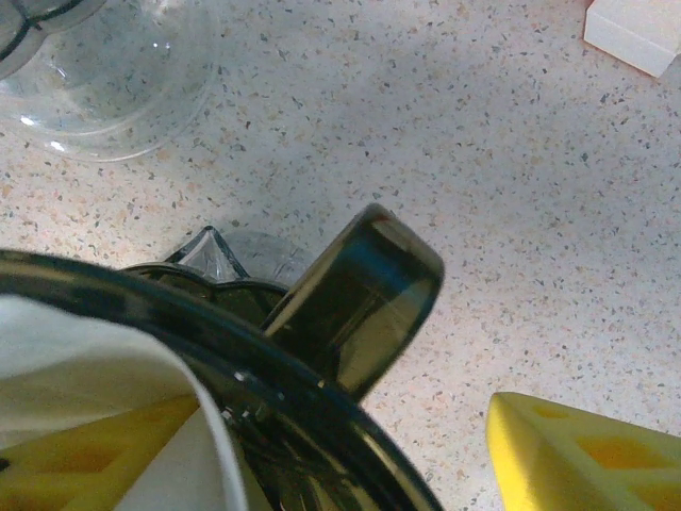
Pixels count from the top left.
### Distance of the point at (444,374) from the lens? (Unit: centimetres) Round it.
Approx. 22 centimetres.

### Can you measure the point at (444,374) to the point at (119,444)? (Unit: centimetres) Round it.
Approx. 18 centimetres.

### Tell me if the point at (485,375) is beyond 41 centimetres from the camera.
No.

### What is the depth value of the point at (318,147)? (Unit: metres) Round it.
Approx. 0.21 metres.

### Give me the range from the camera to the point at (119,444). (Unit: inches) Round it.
Approx. 3 inches.

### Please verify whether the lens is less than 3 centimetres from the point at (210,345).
No.

